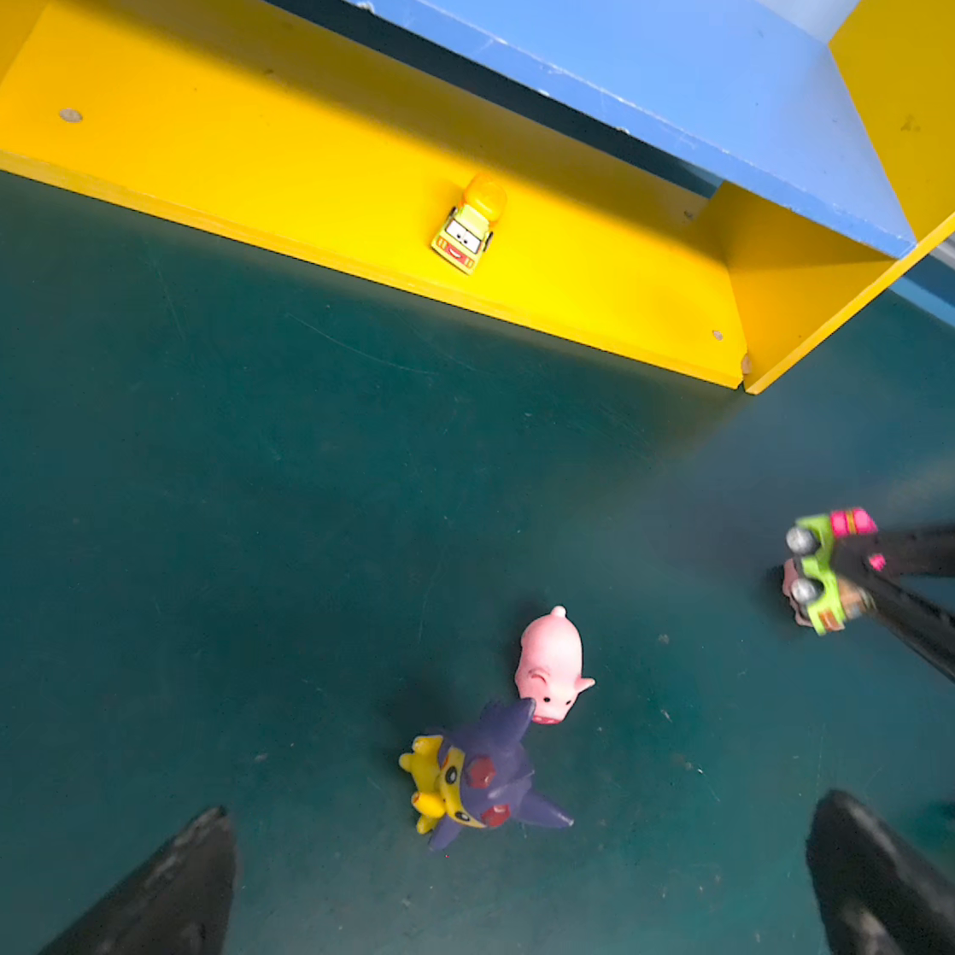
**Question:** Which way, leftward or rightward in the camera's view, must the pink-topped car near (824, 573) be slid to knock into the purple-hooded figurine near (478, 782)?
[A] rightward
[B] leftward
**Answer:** B

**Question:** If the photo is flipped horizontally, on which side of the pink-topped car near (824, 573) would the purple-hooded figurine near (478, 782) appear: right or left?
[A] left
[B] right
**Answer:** B

